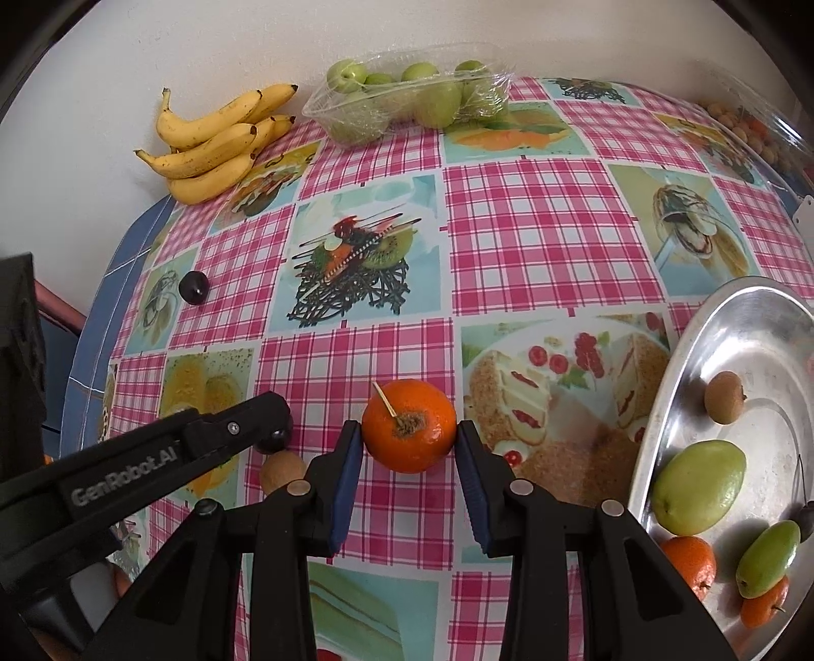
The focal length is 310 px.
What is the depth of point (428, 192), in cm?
19.6
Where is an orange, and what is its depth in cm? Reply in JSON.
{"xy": [408, 441], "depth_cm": 10.5}
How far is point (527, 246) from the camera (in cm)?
16.2
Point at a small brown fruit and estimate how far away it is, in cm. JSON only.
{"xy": [281, 467], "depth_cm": 13.3}
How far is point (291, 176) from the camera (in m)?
0.259
